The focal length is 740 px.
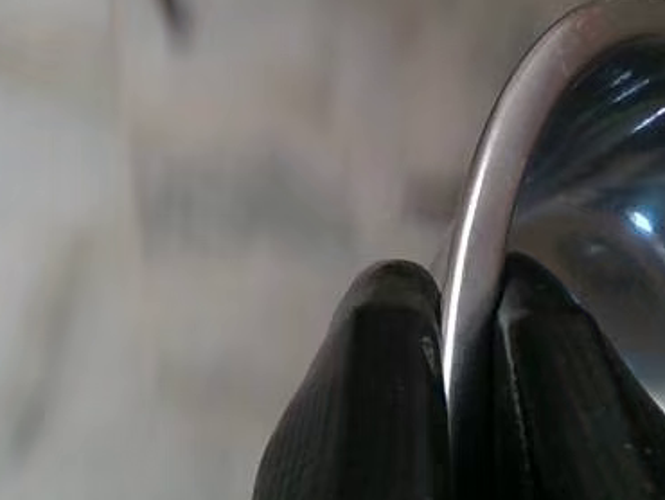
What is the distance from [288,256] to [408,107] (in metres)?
0.27

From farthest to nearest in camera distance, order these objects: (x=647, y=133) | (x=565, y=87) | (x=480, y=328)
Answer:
(x=647, y=133) → (x=565, y=87) → (x=480, y=328)

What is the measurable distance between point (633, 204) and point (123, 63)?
32.93 inches

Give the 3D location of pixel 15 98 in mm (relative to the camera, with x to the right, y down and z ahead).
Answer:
(-364, -176, 870)

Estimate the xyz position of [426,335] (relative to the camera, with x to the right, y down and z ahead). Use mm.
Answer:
(9, 8, 71)

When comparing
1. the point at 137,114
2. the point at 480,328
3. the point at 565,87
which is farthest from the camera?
the point at 137,114

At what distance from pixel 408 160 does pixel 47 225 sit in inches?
16.81

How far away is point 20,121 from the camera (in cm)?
86.0

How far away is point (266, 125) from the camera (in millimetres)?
906

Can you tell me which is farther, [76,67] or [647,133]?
[76,67]

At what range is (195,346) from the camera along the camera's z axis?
799 millimetres

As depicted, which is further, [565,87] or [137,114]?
[137,114]

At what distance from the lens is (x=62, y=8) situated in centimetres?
92.4

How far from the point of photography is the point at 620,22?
11.4 cm

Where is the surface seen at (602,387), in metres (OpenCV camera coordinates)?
(0.025, 0.013, 0.065)

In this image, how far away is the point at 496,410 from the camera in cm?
7.2

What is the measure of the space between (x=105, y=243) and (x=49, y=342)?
0.388 ft

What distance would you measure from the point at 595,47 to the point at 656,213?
77 millimetres

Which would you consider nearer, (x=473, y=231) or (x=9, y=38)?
(x=473, y=231)

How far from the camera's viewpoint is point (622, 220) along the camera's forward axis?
0.17 m

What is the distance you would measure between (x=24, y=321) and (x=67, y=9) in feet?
1.29

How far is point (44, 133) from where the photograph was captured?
2.817 feet

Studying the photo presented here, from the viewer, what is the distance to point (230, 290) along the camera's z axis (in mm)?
823
